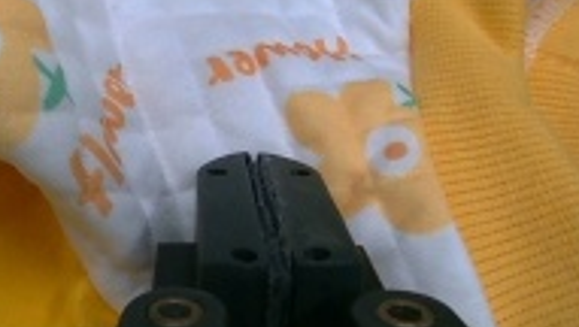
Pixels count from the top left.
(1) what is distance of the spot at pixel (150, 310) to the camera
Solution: 0.068 meters
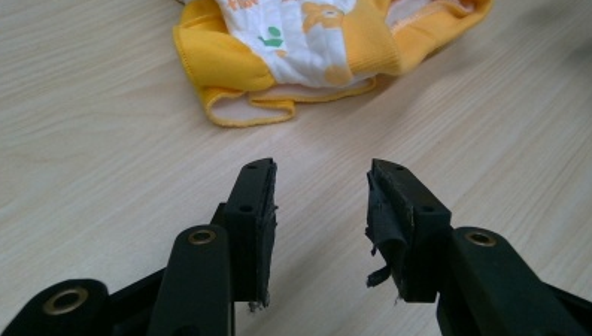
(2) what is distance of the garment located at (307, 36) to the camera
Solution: 0.167 meters
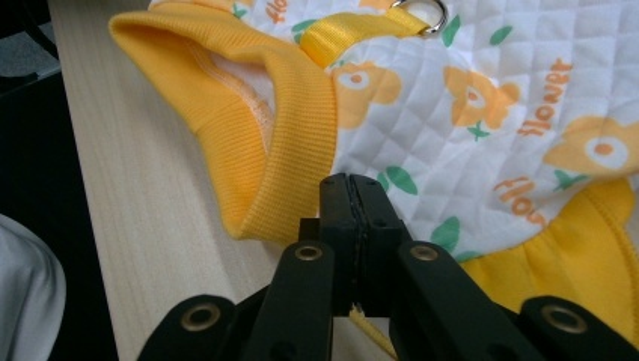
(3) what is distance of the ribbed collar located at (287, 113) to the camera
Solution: 0.085 meters
